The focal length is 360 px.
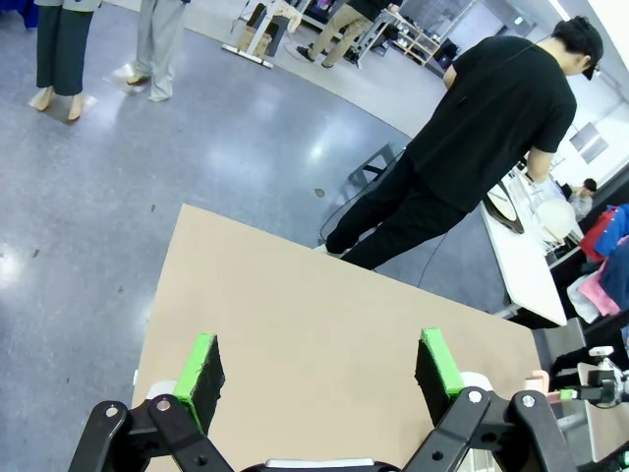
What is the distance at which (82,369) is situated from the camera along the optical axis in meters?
0.990

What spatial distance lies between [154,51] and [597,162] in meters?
5.979

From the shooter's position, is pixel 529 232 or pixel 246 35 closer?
pixel 529 232

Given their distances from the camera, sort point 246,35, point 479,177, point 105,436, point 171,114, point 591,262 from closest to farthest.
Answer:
1. point 105,436
2. point 479,177
3. point 171,114
4. point 591,262
5. point 246,35

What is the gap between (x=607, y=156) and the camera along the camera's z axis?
4116 mm

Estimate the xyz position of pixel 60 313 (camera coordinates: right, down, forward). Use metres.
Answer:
(-0.913, 0.257, 1.042)

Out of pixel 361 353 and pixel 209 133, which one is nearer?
pixel 361 353

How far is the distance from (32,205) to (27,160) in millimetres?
276

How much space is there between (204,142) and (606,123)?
5761 millimetres

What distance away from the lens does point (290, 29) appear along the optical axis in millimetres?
2954

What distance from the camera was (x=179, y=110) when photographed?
1941 millimetres

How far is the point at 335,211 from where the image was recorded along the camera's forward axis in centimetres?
212.6

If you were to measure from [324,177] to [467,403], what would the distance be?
7.402ft

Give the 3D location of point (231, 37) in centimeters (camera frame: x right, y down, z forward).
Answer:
(-74.0, -183.5, 279.4)

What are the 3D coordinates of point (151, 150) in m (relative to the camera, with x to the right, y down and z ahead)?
(-0.830, -0.466, 1.663)

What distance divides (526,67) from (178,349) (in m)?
1.098

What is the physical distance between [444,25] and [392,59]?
1.350 metres

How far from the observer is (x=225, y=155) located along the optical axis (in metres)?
1.921

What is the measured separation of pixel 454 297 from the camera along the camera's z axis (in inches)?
97.78

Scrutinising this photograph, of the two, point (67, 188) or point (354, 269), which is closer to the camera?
point (354, 269)

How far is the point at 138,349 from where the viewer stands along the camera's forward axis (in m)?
1.137

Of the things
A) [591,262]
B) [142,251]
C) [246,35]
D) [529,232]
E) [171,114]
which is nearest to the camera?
[142,251]

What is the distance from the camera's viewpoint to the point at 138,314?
121.1cm
